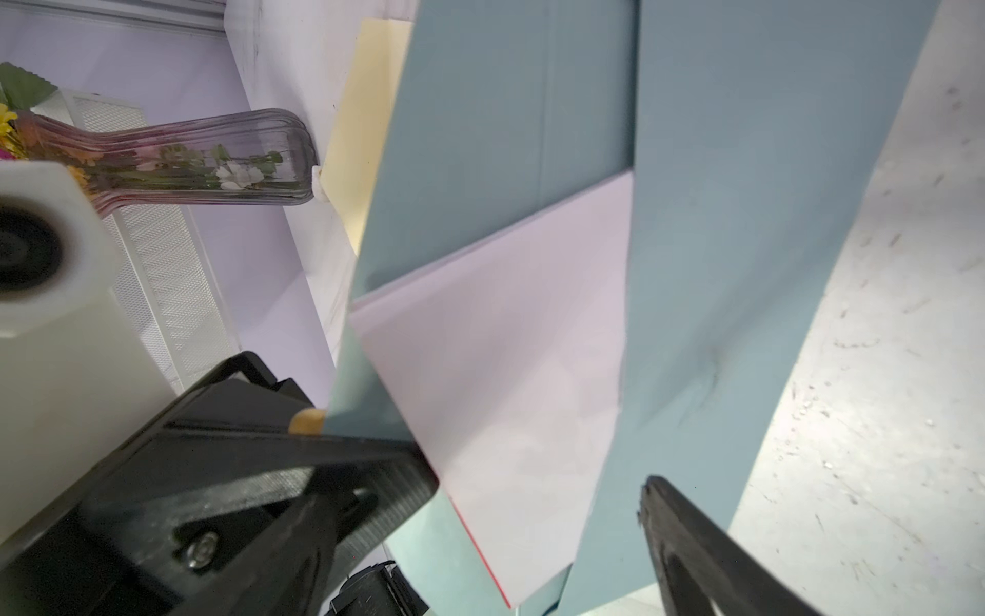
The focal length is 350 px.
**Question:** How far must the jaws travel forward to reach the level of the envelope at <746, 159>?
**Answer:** 3.2 cm.

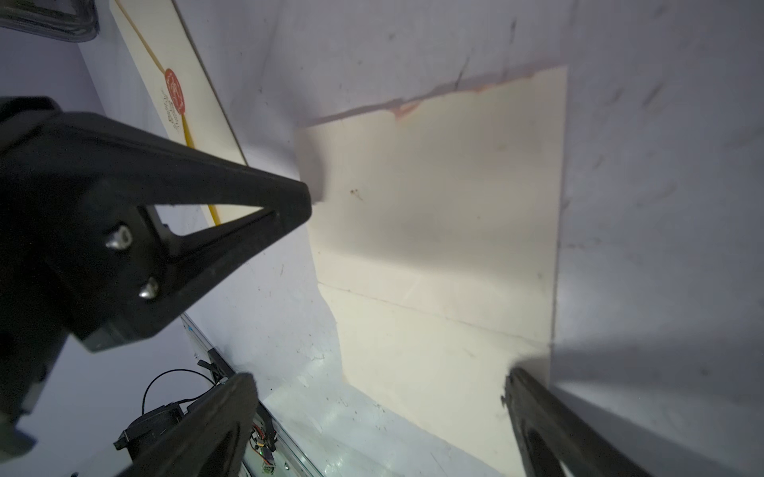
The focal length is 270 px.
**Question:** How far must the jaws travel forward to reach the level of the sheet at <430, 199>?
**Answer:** 2.8 cm.

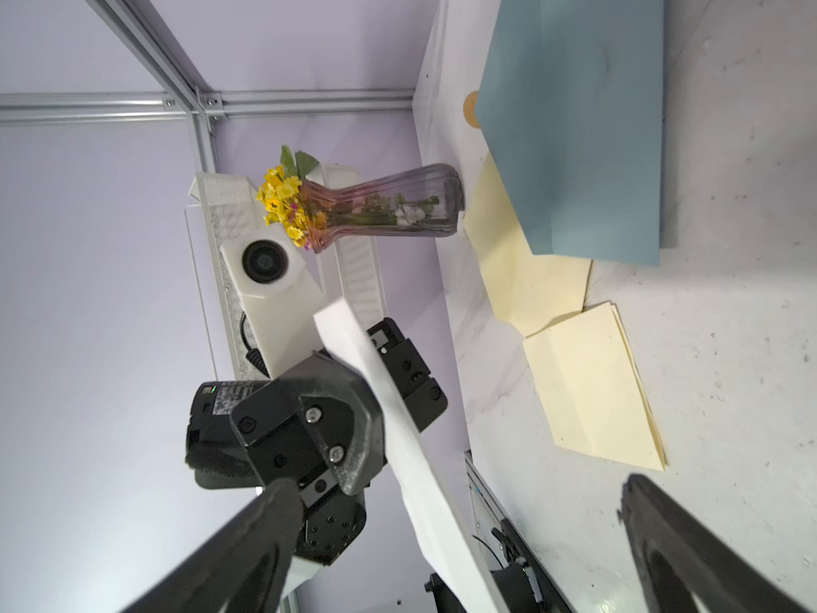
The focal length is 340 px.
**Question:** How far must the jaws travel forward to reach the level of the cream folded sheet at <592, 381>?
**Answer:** 15.4 cm.

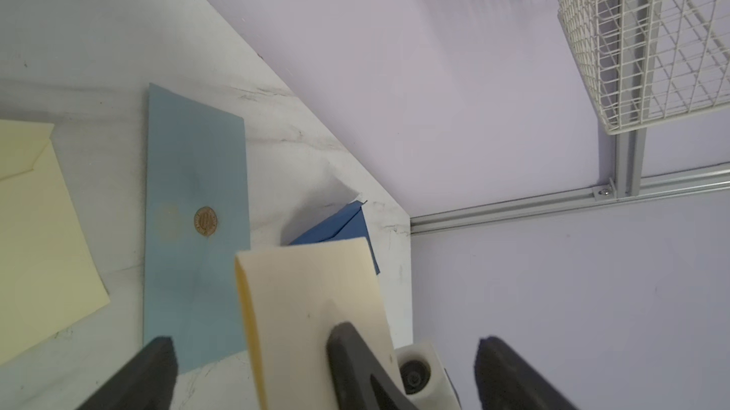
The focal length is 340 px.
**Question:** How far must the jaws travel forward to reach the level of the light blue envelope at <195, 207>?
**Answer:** 19.5 cm.

